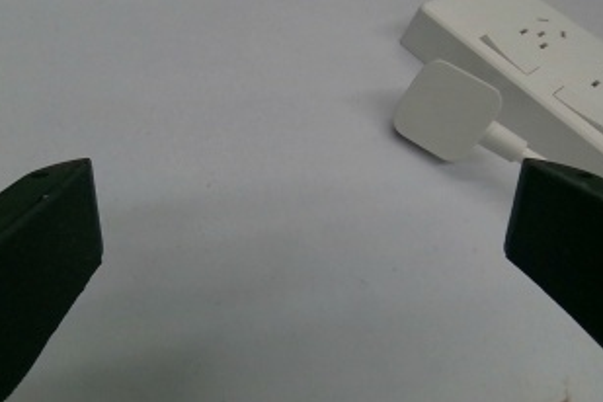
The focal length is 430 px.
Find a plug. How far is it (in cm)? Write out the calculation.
Location: (447, 110)
Endpoints: (445, 161), (491, 84)
Size in the image = sqrt((491 - 445)^2 + (161 - 84)^2) = 90 px
Real size ≈ 3.6 cm
Depth = focal length * real size / size in the image = 430 * 3.6 / 90 = 17.2 cm
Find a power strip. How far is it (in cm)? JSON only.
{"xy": [584, 92], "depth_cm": 20.4}
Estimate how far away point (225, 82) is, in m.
0.193
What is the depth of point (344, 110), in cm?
19.9
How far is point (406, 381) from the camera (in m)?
0.135
